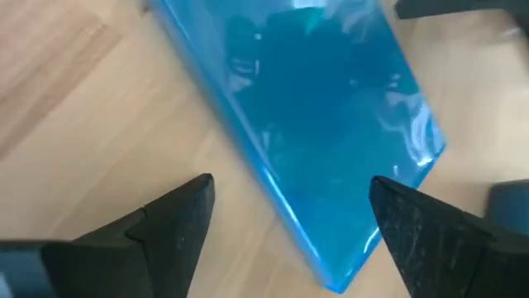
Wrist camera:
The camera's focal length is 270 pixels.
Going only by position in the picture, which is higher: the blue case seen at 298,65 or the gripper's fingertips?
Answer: the blue case seen at 298,65
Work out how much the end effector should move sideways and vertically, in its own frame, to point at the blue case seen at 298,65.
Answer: 0.3 inches right and 1.9 inches up
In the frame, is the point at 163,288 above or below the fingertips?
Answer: below
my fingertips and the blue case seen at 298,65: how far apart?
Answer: 2.6 inches
